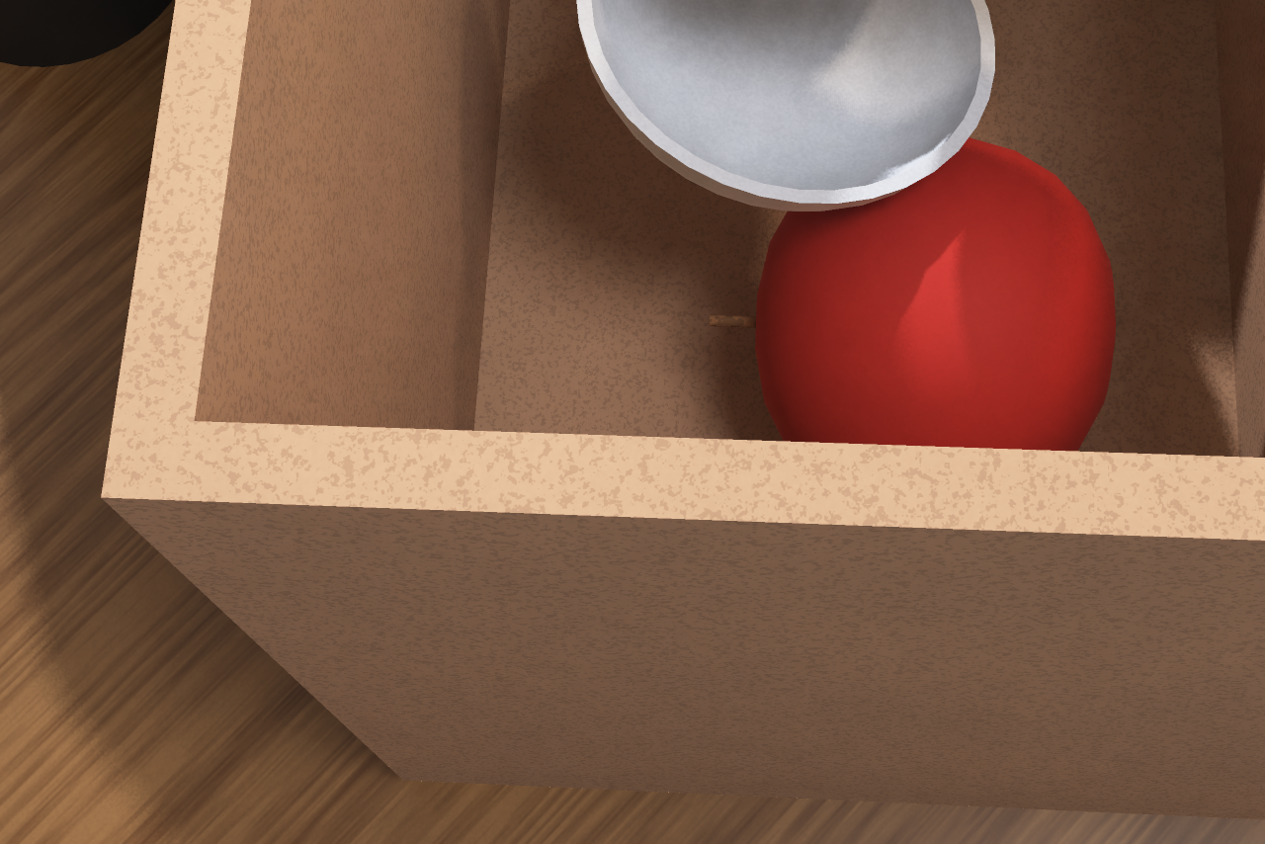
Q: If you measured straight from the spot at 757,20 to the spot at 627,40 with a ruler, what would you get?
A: From the spot at 757,20 to the spot at 627,40 it is 3.2cm.
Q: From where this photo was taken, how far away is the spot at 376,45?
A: The photo places the spot at 376,45 at a depth of 32.7cm.
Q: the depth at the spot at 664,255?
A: From where the picture was taken, the spot at 664,255 is about 46.9cm away.
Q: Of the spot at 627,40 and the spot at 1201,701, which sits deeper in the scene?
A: Between the spot at 627,40 and the spot at 1201,701, the greater distance from the camera belongs to the spot at 627,40.
